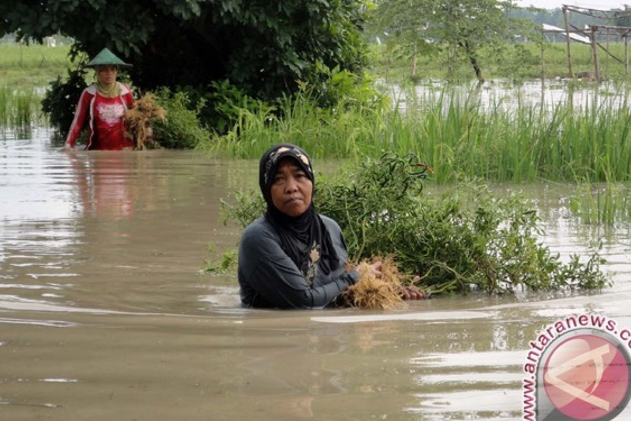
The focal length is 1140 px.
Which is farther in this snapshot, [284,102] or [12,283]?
[284,102]

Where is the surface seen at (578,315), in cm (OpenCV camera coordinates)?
(117, 47, 506)

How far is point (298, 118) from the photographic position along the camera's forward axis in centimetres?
1300

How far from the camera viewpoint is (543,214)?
8.57 m

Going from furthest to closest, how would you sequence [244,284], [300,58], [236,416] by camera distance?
1. [300,58]
2. [244,284]
3. [236,416]

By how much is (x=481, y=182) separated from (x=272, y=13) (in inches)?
191

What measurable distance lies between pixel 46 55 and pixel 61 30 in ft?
96.3

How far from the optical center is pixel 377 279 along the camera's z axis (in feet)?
17.8

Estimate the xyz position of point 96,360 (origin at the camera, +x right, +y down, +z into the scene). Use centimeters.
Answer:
(-80, 54, 413)

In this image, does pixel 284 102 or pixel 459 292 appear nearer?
pixel 459 292

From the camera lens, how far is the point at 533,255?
5.88m

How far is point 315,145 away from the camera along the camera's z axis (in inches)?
478

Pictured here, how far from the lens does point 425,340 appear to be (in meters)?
4.50

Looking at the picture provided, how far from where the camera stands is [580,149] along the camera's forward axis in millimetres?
10299

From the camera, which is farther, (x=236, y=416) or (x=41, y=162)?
(x=41, y=162)

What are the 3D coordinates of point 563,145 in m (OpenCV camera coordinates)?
(2.27, -0.59, 10.38)

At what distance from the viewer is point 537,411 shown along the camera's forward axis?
349 cm

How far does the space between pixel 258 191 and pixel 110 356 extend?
16.5 ft

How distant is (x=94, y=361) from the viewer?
4111 millimetres

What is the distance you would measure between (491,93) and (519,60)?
43.9 feet

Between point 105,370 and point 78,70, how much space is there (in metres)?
12.2

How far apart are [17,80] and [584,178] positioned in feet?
76.4

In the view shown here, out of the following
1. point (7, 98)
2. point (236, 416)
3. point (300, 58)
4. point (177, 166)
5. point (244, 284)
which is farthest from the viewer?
point (7, 98)
